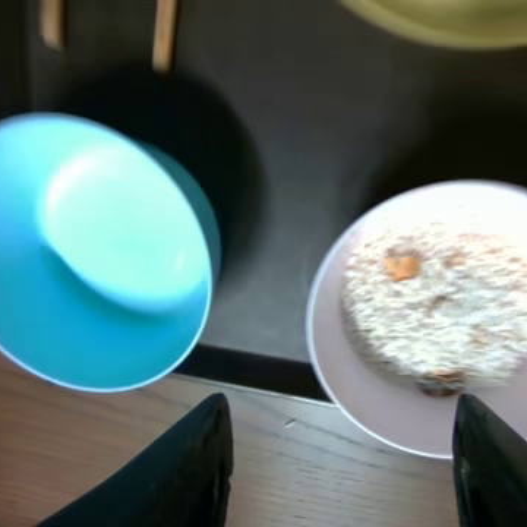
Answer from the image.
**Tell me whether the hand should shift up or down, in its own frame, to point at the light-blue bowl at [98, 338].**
down

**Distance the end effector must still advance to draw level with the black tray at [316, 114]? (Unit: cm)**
14.9 centimeters

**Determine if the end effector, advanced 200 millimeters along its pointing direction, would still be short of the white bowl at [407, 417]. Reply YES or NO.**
NO

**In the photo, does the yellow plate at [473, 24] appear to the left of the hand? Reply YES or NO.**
NO

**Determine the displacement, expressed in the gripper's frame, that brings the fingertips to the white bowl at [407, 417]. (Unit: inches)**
right: 1.3 inches / down: 3.4 inches / forward: 3.9 inches

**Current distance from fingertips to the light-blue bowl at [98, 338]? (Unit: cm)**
18.4 centimeters

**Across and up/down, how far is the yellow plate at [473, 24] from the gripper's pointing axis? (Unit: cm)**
right: 5.4 centimeters / up: 7.9 centimeters

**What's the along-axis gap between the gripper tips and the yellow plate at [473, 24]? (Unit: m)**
0.141 meters

